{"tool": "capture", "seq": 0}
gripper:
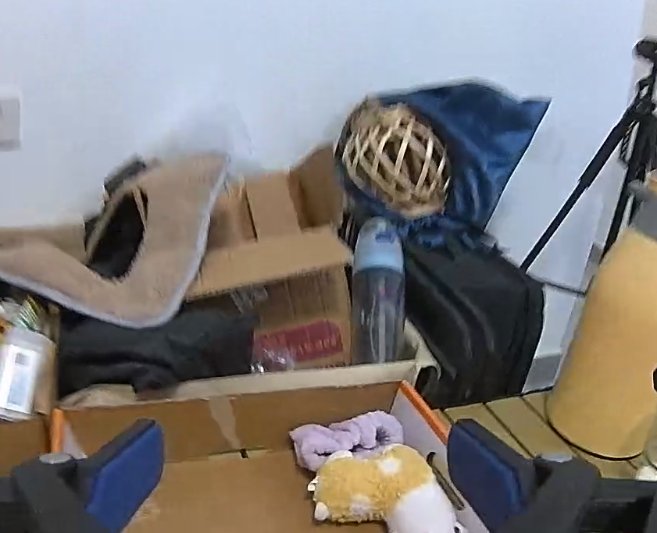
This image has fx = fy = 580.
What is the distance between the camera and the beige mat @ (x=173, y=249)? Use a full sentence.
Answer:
Along the camera's viewing axis, the beige mat @ (x=173, y=249) is 66.8 centimetres out.
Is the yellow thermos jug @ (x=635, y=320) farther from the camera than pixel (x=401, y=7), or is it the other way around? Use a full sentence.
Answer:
Comparing pixel (x=401, y=7) and the yellow thermos jug @ (x=635, y=320), the more distant object is pixel (x=401, y=7).
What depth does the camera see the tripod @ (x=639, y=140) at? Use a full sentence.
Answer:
The tripod @ (x=639, y=140) lies at roughly 100.6 centimetres from the camera.
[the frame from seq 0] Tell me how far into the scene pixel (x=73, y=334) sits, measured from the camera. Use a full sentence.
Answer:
In camera coordinates, pixel (x=73, y=334) has a depth of 56.8 centimetres.
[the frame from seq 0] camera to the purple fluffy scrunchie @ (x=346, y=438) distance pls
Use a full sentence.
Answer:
In camera coordinates, the purple fluffy scrunchie @ (x=346, y=438) has a depth of 49.1 centimetres.
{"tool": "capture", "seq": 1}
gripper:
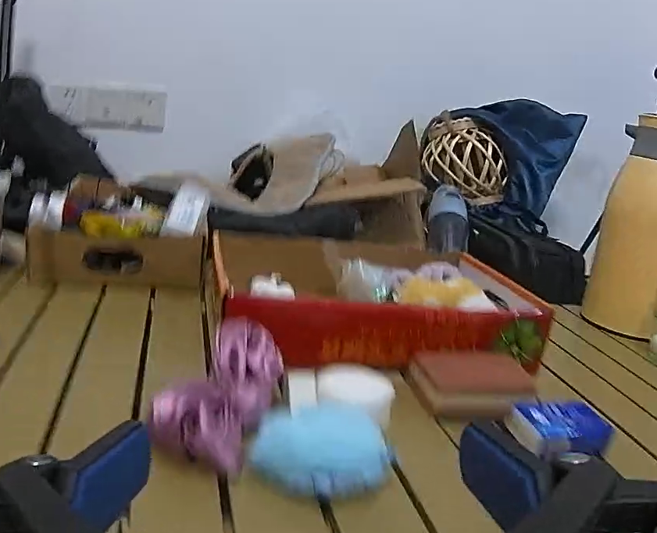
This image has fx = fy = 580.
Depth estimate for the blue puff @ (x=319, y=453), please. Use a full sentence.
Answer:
In camera coordinates, the blue puff @ (x=319, y=453) has a depth of 33.8 centimetres.
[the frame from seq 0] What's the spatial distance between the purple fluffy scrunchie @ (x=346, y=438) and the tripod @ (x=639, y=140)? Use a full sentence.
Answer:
Measured point to point, the purple fluffy scrunchie @ (x=346, y=438) and the tripod @ (x=639, y=140) are 87.9 centimetres apart.
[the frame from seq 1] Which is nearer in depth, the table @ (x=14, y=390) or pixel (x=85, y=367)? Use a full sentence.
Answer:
Between the table @ (x=14, y=390) and pixel (x=85, y=367), the one that comes first in depth is the table @ (x=14, y=390).
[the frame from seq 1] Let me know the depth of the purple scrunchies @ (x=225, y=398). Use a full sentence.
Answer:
The z-distance from the camera to the purple scrunchies @ (x=225, y=398) is 38.0 centimetres.
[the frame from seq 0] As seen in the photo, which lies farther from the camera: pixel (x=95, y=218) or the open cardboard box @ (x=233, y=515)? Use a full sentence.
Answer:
Of the pair pixel (x=95, y=218) and the open cardboard box @ (x=233, y=515), the one farther out is pixel (x=95, y=218).
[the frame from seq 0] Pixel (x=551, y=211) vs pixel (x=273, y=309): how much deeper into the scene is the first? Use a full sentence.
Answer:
Seen from the camera, pixel (x=551, y=211) lies further off than pixel (x=273, y=309) by about 64.0 centimetres.
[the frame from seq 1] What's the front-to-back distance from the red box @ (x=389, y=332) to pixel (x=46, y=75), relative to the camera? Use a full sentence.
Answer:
The distance from the camera to pixel (x=46, y=75) minus the distance to the red box @ (x=389, y=332) comes out to 58.9 centimetres.
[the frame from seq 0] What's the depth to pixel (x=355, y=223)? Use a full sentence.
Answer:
Pixel (x=355, y=223) sits 101.1 centimetres from the camera.
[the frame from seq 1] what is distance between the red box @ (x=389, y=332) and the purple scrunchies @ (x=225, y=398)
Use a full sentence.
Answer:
The vector from the red box @ (x=389, y=332) to the purple scrunchies @ (x=225, y=398) has a length of 18.4 centimetres.
